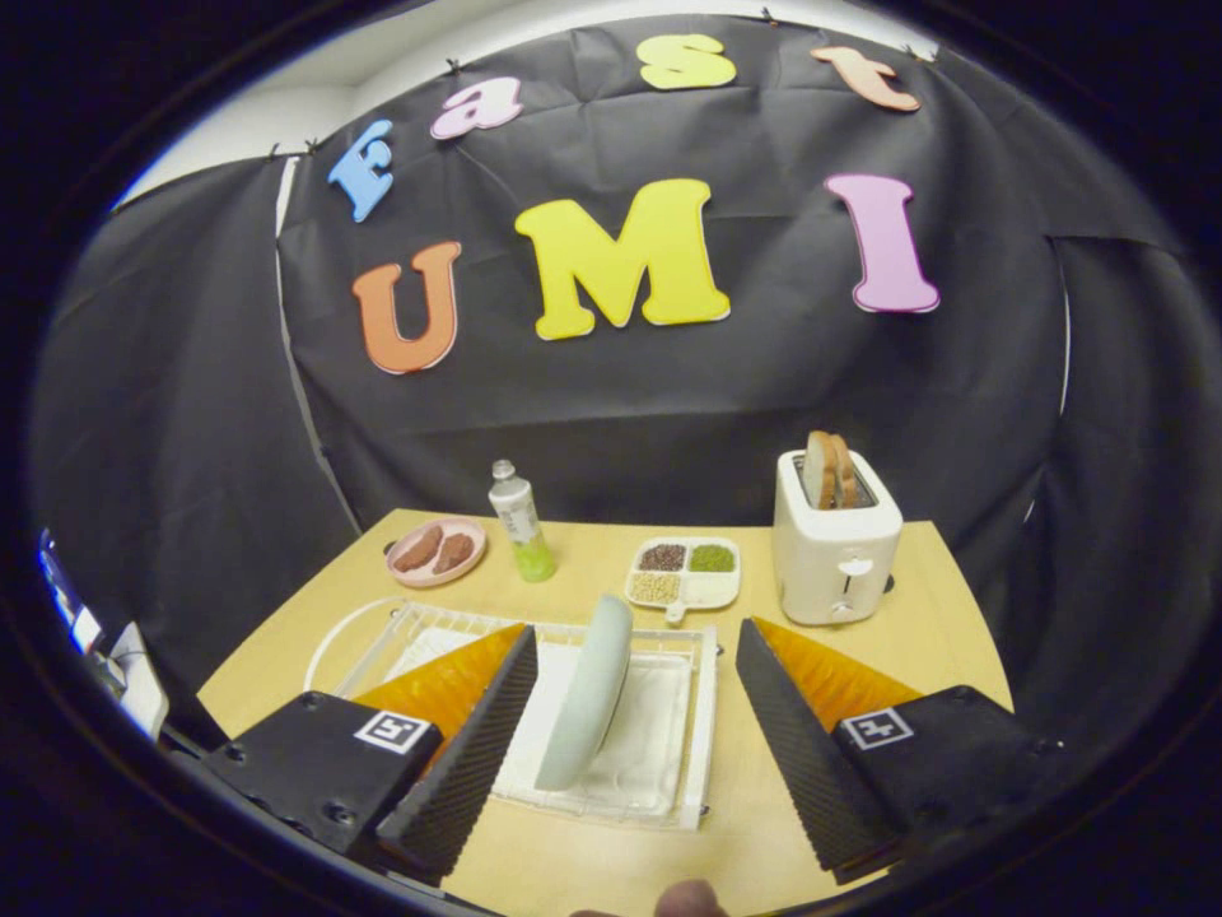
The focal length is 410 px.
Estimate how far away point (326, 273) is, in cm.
66.4
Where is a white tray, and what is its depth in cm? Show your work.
Pixel: (685, 572)
Opposite edges: (628, 575), (741, 575)
Span in the image = 741 - 628 = 113 px
Actual span: about 16.7 cm
Depth = focal length * actual span / span in the image = 410 * 16.7 / 113 = 60.6 cm
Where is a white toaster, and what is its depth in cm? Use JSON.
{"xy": [835, 538], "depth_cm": 39.1}
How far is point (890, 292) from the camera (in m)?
0.549
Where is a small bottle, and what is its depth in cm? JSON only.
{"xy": [521, 522], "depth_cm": 57.2}
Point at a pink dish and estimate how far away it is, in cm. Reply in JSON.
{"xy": [435, 552], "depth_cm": 68.0}
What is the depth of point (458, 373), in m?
0.754
